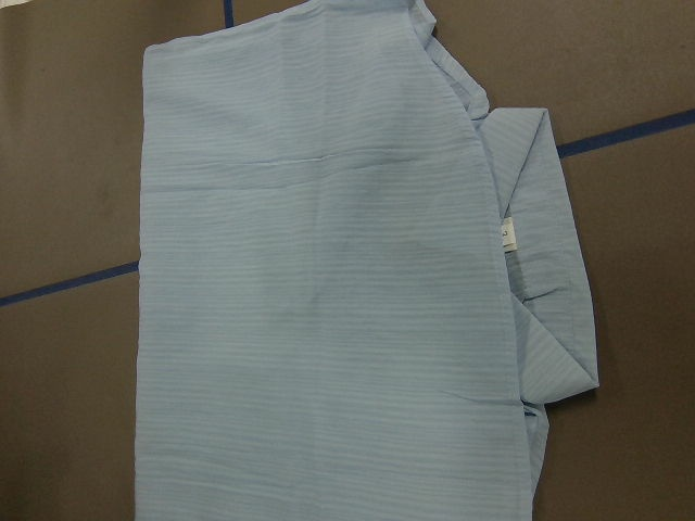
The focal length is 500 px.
How far away from the viewer does the spot at pixel (312,312) sit (inches)? No need to be exact. Tell me briefly.
Answer: The distance between the lens and the spot at pixel (312,312) is 16 inches.
How far away from the viewer does the spot at pixel (5,307) sit (inches)? No need to be exact. Tell me briefly.
Answer: The distance between the lens and the spot at pixel (5,307) is 22 inches.
How far away from the viewer does the spot at pixel (420,284) sit (inches)? No need to be exact. Tell me briefly.
Answer: The distance between the lens and the spot at pixel (420,284) is 15 inches.
How far away from the viewer does the spot at pixel (122,102) sit (inches)? No need to be exact. Tell me briefly.
Answer: The distance between the lens and the spot at pixel (122,102) is 22 inches.
